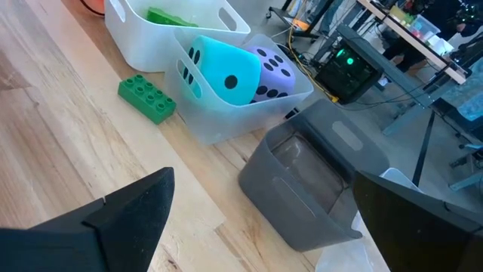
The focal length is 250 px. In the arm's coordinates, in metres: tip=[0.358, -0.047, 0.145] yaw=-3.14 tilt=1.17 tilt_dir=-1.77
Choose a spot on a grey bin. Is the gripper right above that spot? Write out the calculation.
Grey bin: at (309, 181)
Spot straight below the gripper: (174, 271)
Gap right in the picture ~ 0.177 m
Gap up in the picture ~ 0.144 m
Picture right, in the arm's axes = (cos(yaw), sin(yaw)) = (cos(-3.14), sin(-3.14)) = (-1.000, -0.002)
Picture up, in the arm's axes = (-sin(yaw), cos(yaw)) = (0.002, -1.000)
Move = gap right * picture right + gap up * picture up = 0.177 * (-1.000, -0.002) + 0.144 * (0.002, -1.000) = (-0.177, -0.144) m
Goal = tip + move = (0.358, -0.047) + (-0.177, -0.144) = (0.181, -0.191) m
Length of the move = sqrt((-0.177)**2 + (-0.144)**2) = 0.228 m
Lined up (within 0.02 m)? 0.228 >= 0.02, so no
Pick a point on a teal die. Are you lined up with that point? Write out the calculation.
Teal die: at (219, 72)
Spot straight below the gripper: (174, 271)
Gap right in the picture ~ -0.007 m (measured in the arm's xy plane; from this camera angle, the point appears right of the landing spot)
Gap up in the picture ~ 0.188 m
Picture right, in the arm's axes = (cos(yaw), sin(yaw)) = (cos(-3.14), sin(-3.14)) = (-1.000, -0.002)
Picture up, in the arm's axes = (-sin(yaw), cos(yaw)) = (0.002, -1.000)
Move = gap right * picture right + gap up * picture up = -0.007 * (-1.000, -0.002) + 0.188 * (0.002, -1.000) = (0.007, -0.188) m
Goal = tip + move = (0.358, -0.047) + (0.007, -0.188) = (0.365, -0.235) m
Length of the move = sqrt(0.007**2 + (-0.188)**2) = 0.188 m
Lined up (within 0.02 m)? 0.188 >= 0.02, so no
